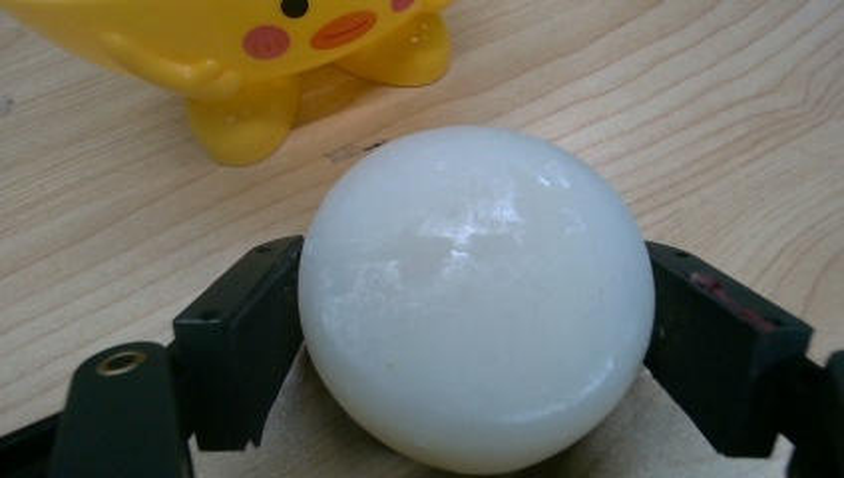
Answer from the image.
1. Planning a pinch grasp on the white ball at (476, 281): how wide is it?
6.2 cm.
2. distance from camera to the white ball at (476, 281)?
7.1 cm.
